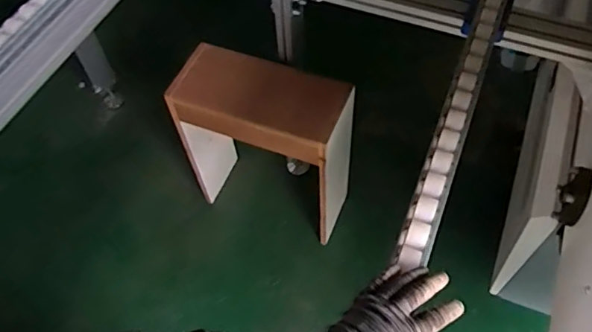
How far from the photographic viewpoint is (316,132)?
1249 mm

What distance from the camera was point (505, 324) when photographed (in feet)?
5.003

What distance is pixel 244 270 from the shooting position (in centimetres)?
173.9

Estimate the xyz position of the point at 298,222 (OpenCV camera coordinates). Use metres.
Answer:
(0.009, 0.199, 1.800)

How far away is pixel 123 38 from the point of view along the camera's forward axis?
2.013 metres

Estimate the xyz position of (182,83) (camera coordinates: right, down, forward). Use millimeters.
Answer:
(-296, -214, 1339)

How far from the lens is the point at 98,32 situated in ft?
6.498

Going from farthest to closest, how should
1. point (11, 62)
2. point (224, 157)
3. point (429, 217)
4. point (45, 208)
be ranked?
point (224, 157)
point (45, 208)
point (11, 62)
point (429, 217)

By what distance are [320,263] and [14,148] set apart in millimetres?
1357

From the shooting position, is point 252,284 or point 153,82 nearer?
point 252,284

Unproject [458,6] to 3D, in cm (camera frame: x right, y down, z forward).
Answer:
(34.4, -33.8, 108.7)

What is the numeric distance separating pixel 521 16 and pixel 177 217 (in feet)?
4.219

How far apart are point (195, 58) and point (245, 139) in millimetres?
261

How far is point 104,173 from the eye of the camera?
80.40 inches

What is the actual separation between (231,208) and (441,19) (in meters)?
1.054

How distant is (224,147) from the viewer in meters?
1.769

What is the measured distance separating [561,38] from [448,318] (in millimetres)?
740

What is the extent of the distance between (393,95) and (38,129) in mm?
1461

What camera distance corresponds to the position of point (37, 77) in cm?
97.5

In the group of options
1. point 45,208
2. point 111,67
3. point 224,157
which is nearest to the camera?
point 45,208

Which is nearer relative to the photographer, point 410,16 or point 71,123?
point 410,16

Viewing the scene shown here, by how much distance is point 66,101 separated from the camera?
2.191 m

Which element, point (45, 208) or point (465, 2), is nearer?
point (465, 2)
